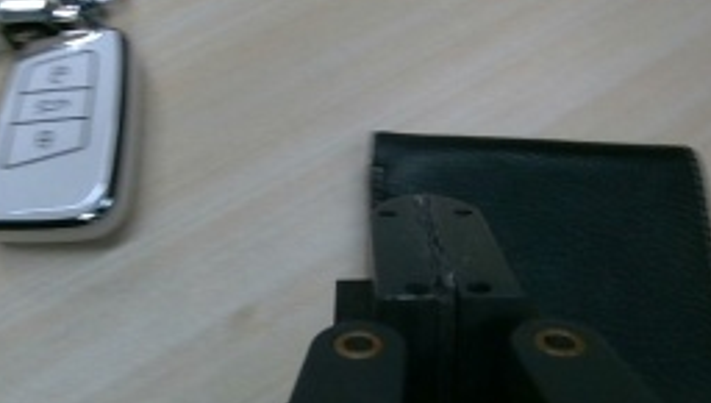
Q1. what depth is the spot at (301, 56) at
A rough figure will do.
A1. Approximately 20cm

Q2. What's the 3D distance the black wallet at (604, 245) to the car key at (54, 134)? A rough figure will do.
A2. Approximately 16cm

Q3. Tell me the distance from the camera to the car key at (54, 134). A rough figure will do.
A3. Approximately 17cm

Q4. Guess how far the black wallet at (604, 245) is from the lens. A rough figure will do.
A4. Approximately 16cm

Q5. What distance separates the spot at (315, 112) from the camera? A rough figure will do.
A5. Approximately 19cm

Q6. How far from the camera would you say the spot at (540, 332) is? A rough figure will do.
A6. Approximately 7cm

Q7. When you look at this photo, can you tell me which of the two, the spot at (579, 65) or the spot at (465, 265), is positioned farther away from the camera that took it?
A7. The spot at (579, 65)

